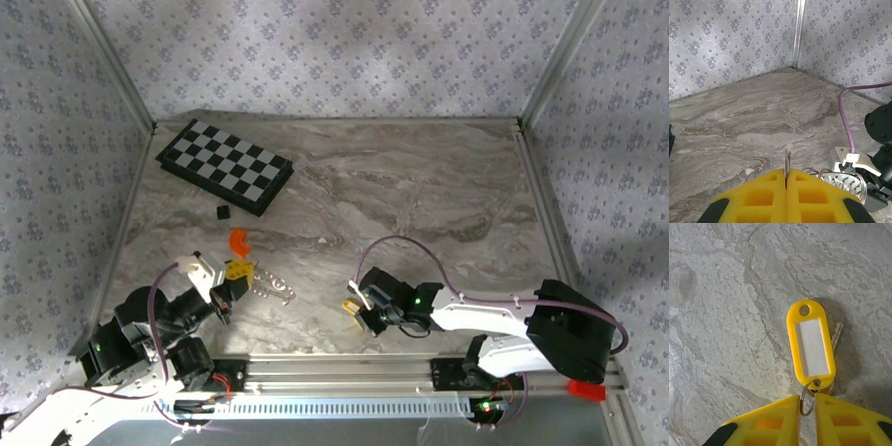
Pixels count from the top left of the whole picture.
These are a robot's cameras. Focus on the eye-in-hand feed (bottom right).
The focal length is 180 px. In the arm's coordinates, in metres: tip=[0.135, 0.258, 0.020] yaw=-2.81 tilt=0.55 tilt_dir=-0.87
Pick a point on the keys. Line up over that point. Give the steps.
Keys: at (810, 341)
Spot straight below the gripper: (810, 400)
Offset right in the image ≈ 0.001 m
Offset up in the image ≈ 0.031 m
Image right, in the arm's axes = (cos(yaw), sin(yaw)) = (cos(-2.81), sin(-2.81)) = (-0.946, -0.326)
Image up, in the arm's axes = (-sin(yaw), cos(yaw)) = (0.326, -0.946)
Move = offset right × image right + offset up × image up = 0.001 × (-0.946, -0.326) + 0.031 × (0.326, -0.946) = (0.009, -0.030) m
Target = tip + move = (0.135, 0.258) + (0.009, -0.030) = (0.144, 0.228) m
Length of the move = √(0.009² + (-0.030)²) = 0.031 m
Lined up before the move (within 0.02 m)? 0.031 ≥ 0.02, so no
